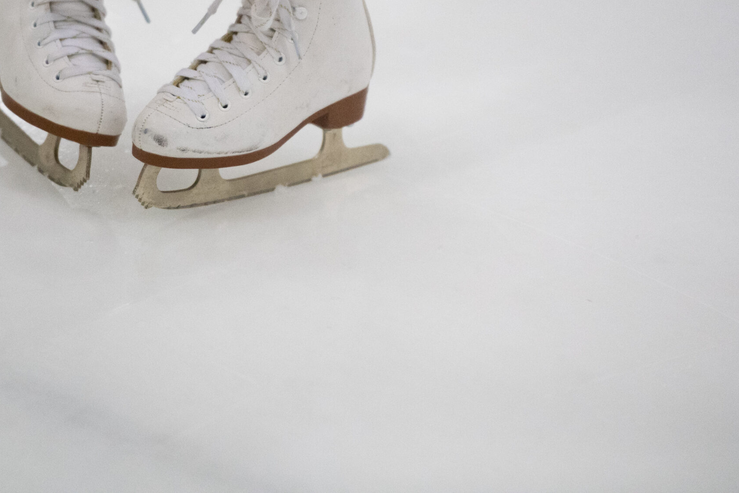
Operator: Estimate, in the real 3D scene, the distance from the white figure skate boot seen at <58, 27> to the skate blade seen at <260, 180>. (in cm) Roughly is fine. Return JSON.
Robot: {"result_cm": 22}
Operator: Measure longest side of the skate blade seen at <260, 180>. (in cm) Roughly is fine. Return JSON.
Robot: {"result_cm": 22}
Operator: How far is the skate blade seen at <260, 180> from where the picture was taken? (in cm) Roughly is fine. Return JSON.
Robot: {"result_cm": 114}
Operator: How far away from the viewer does the white figure skate boot seen at <58, 27> sit? (in cm) Roughly is fine. Return JSON.
Robot: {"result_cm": 114}
